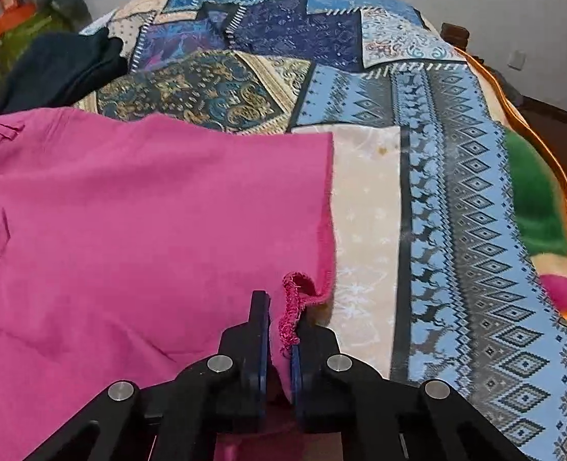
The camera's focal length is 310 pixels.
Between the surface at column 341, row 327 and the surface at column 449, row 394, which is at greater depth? The surface at column 341, row 327.
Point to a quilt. column 436, row 193
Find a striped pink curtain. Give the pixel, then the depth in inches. No striped pink curtain in view, so I can't say.
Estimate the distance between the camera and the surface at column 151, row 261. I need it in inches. Approximately 6 inches.
